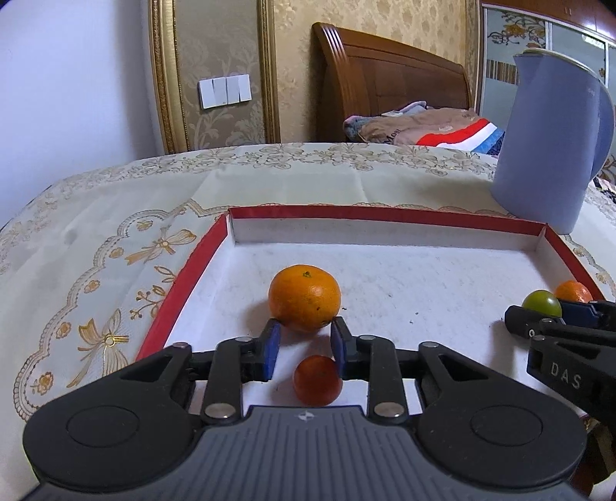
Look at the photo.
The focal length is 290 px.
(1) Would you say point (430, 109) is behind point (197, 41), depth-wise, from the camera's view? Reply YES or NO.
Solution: YES.
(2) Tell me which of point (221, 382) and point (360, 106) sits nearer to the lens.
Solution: Point (221, 382).
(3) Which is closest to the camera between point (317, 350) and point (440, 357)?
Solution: Point (440, 357).
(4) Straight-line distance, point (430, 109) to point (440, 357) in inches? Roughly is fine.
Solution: 65 in.
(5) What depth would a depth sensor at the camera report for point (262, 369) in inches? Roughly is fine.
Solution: 4 in.
